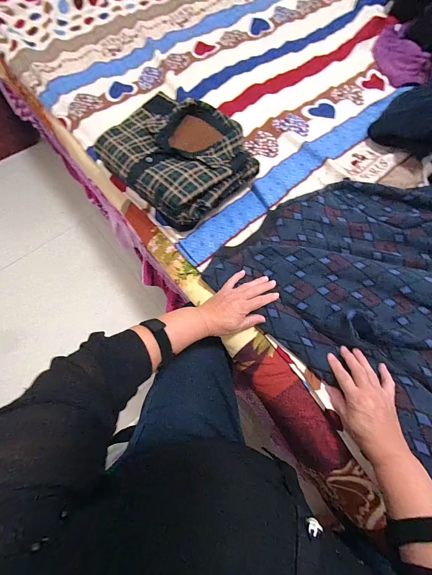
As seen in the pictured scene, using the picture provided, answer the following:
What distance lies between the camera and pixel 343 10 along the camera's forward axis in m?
0.923

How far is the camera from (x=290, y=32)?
0.888 m

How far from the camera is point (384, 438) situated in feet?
1.152

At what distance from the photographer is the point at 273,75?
0.780m

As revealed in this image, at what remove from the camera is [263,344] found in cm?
47.3

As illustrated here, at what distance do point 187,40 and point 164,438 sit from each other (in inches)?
45.70

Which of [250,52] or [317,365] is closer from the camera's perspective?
[317,365]

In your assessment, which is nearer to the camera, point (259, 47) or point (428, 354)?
point (428, 354)

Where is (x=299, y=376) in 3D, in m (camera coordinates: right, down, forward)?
(0.148, 0.157, 0.451)

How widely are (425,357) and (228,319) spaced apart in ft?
1.102

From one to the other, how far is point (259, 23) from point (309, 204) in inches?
32.79

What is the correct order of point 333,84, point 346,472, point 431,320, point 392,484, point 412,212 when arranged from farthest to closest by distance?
point 333,84 > point 412,212 > point 431,320 > point 346,472 > point 392,484

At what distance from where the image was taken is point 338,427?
414mm

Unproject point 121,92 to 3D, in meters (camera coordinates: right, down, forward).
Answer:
(-0.279, -0.575, 0.752)

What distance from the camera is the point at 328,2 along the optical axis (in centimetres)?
95.9

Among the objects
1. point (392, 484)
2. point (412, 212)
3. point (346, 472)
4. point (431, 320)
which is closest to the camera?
point (392, 484)

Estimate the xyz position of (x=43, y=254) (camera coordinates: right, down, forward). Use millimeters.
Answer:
(-782, -149, 1157)

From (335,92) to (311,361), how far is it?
2.563 feet

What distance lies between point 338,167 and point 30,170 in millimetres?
1605

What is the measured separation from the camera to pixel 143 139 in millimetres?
566

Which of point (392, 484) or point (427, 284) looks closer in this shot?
point (392, 484)

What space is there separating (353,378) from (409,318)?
0.511ft

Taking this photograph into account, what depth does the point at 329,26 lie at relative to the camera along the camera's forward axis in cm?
89.5
